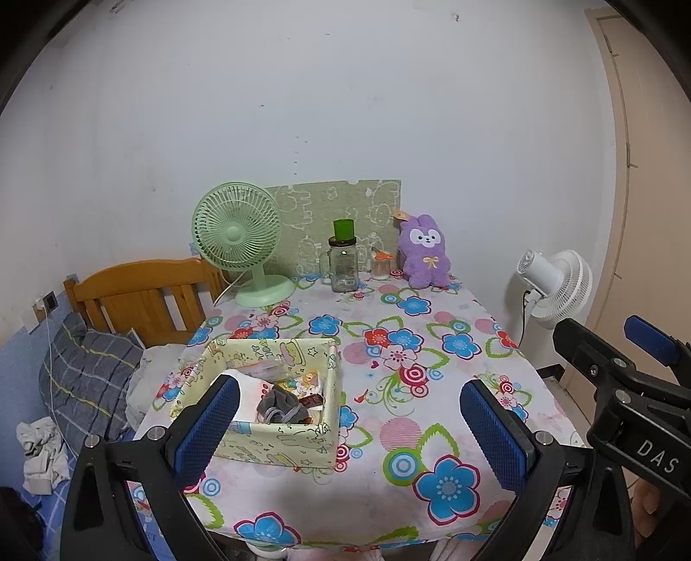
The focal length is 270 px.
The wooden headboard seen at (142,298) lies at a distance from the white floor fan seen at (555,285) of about 147 centimetres.
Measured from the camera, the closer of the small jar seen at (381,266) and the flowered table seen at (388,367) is the flowered table.
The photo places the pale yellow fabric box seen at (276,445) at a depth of 26 centimetres.
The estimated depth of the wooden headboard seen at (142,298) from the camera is 79 centimetres.
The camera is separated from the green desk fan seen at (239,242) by 54 centimetres.
